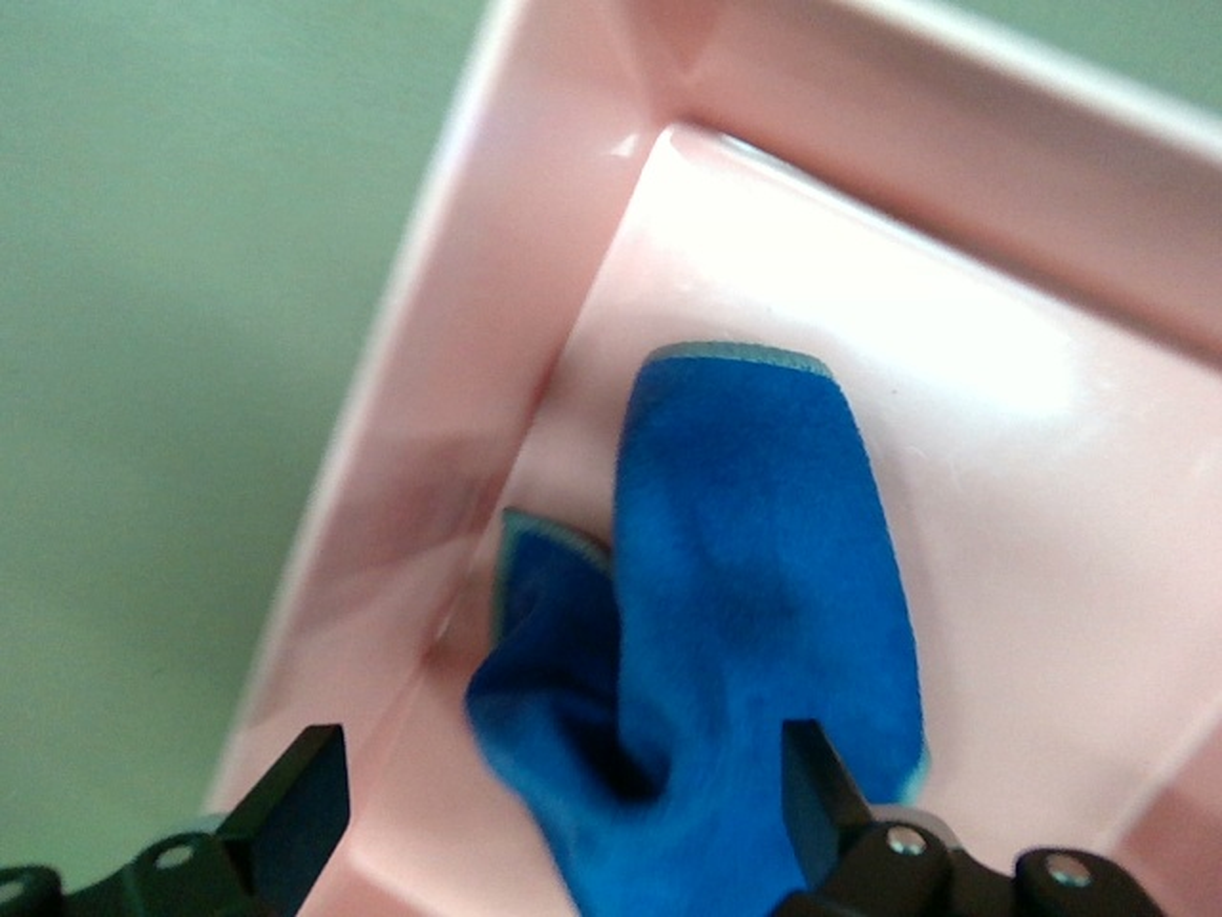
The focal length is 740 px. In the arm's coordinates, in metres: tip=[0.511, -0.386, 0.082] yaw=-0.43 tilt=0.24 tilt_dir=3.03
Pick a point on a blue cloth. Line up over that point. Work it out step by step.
Blue cloth: pixel (642, 679)
Going straight down, the gripper lands at: (622, 624)
Error right in the image ≈ 0.012 m
Error up in the image ≈ -0.001 m
Image right, in the arm's axes = (cos(yaw), sin(yaw)) = (cos(-0.43), sin(-0.43)) = (0.909, -0.417)
Image up, in the arm's axes = (-sin(yaw), cos(yaw)) = (0.417, 0.909)
Move = error right × image right + error up × image up = 0.012 × (0.909, -0.417) + (-0.001) × (0.417, 0.909) = (0.010, -0.006) m
New position = tip + move = (0.511, -0.386) + (0.010, -0.006) = (0.521, -0.392) m
Distance to move = √(0.010² + (-0.006)²) = 0.012 m
Already lined up (within 0.02 m)? 0.012 < 0.02, so yes
